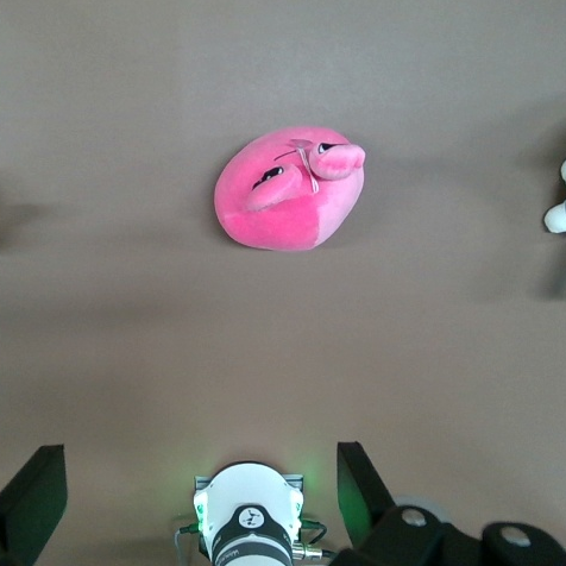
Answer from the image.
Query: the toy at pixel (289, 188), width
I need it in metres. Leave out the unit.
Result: 0.180
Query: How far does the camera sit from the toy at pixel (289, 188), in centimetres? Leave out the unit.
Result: 48.5
